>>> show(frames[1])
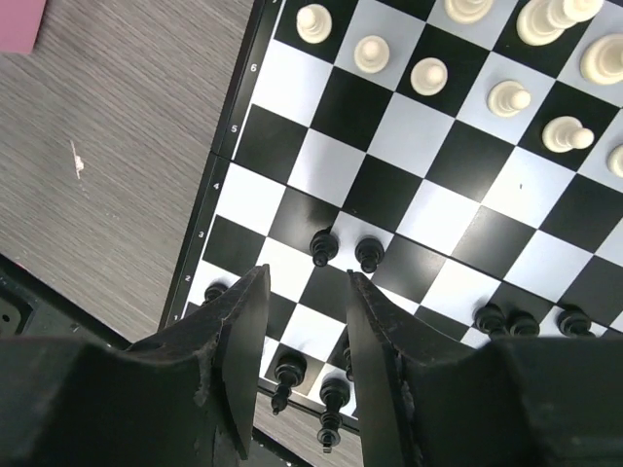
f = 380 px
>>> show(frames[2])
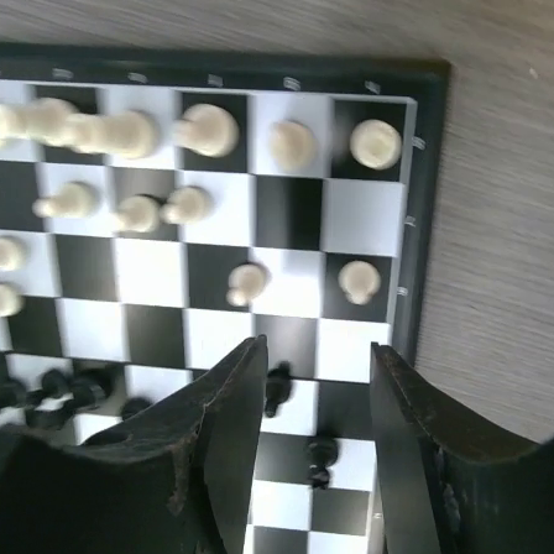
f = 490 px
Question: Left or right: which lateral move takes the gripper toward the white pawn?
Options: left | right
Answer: left

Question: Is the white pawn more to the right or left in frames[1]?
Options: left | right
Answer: right

